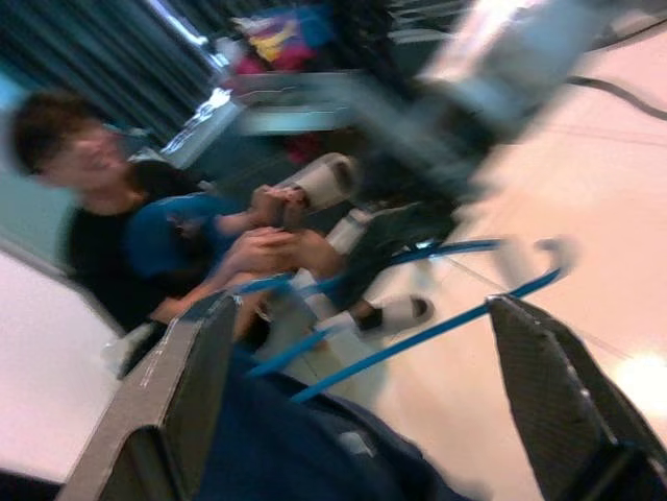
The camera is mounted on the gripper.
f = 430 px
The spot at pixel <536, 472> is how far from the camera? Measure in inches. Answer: 3.6 inches
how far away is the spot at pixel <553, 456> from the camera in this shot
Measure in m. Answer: 0.083 metres
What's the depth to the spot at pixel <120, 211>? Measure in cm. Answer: 95.9 centimetres
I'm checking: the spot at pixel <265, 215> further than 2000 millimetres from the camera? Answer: no
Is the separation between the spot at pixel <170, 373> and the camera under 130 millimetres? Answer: yes
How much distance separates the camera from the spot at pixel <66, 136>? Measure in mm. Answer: 877 millimetres
